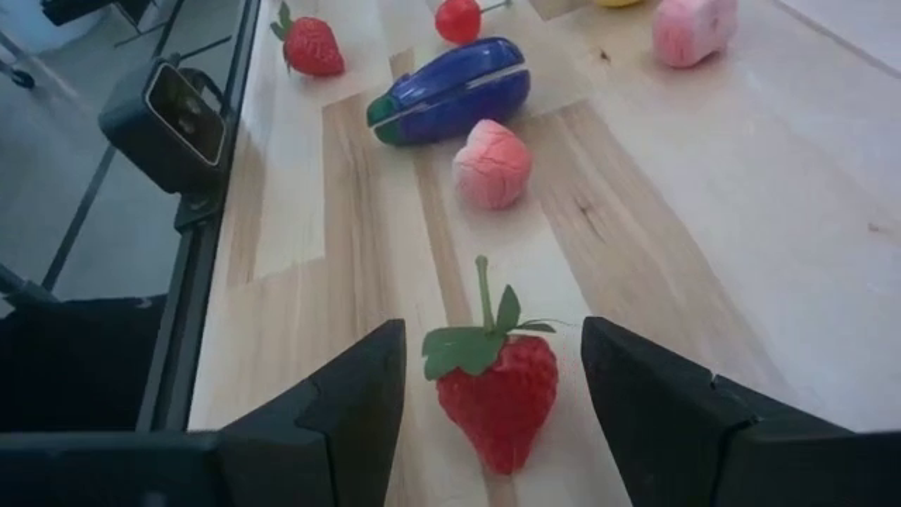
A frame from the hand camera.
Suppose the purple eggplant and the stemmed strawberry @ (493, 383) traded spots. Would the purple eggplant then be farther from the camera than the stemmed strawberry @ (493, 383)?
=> no
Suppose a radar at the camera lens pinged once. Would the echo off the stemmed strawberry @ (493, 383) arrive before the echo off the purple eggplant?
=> yes
